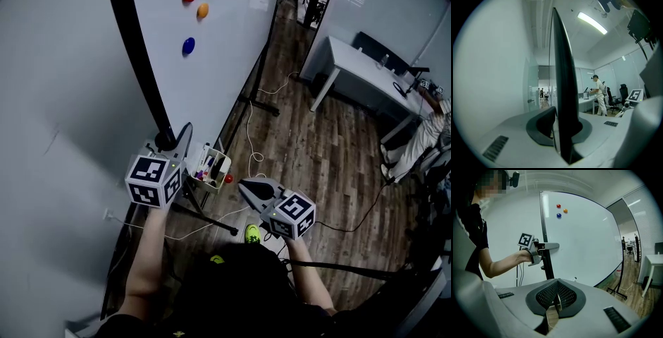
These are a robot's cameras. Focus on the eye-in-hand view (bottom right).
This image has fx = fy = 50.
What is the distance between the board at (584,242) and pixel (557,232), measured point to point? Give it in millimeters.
about 183 millimeters
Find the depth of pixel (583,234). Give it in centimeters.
about 30.0 centimeters
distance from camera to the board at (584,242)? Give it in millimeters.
about 301 millimeters
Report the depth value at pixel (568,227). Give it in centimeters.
about 27.9 centimeters
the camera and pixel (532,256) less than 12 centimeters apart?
no
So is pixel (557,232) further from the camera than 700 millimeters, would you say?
no
